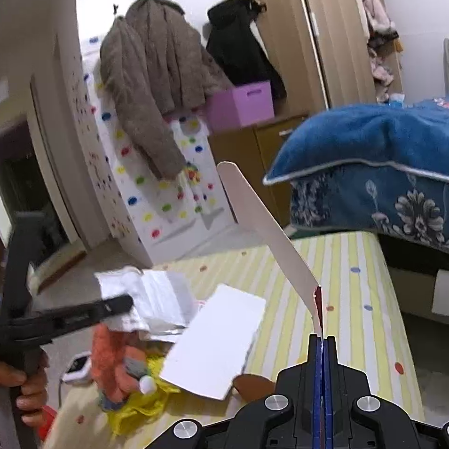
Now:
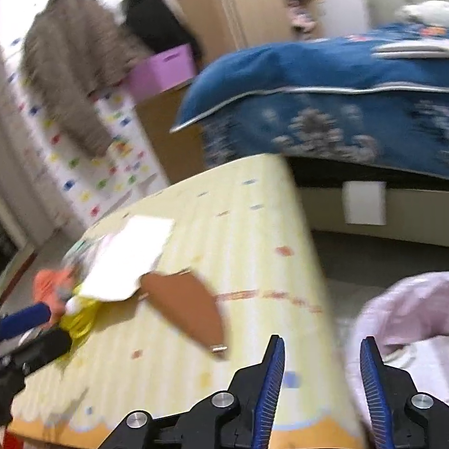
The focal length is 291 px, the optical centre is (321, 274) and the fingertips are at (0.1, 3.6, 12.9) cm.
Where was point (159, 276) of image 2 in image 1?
[253, 376]
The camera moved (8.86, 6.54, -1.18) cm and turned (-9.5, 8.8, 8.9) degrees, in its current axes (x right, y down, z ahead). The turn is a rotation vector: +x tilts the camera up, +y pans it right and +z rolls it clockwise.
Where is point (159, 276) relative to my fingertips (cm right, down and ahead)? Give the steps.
Same point in image 1: (253, 376)
Lens distortion: too large to triangulate
Depth ≈ 26.8 cm
Right of the camera ≈ -16.9 cm
Down from the camera ≈ 0.2 cm
From the fingertips = (right, down, depth) - fingertips = (-16.9, 0.2, 26.8) - (0.1, 3.6, 12.9) = (-17.0, -3.4, 13.9) cm
Between the fingers? no
